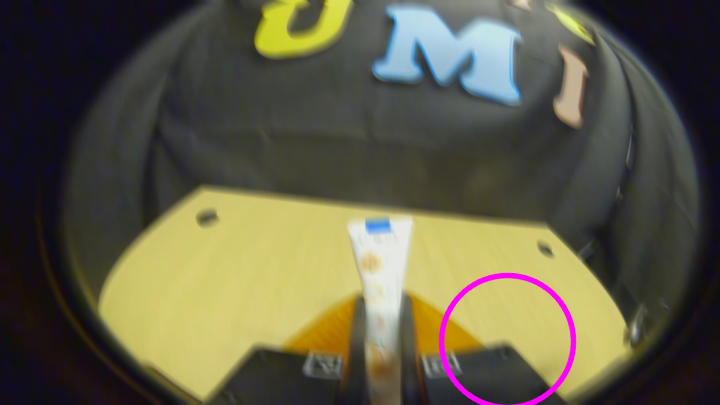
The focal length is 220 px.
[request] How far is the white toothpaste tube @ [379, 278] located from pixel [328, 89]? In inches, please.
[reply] 20.9 in
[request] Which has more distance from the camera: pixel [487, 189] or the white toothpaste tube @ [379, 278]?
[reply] Pixel [487, 189]
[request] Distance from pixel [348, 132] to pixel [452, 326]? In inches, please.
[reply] 20.2 in
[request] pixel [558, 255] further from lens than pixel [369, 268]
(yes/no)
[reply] Yes
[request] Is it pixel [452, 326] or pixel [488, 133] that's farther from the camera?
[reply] Pixel [488, 133]
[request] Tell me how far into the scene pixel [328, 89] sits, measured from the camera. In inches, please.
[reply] 18.5 in
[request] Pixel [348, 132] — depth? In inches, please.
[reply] 20.1 in
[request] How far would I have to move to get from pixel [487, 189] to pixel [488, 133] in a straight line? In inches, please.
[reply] 7.1 in
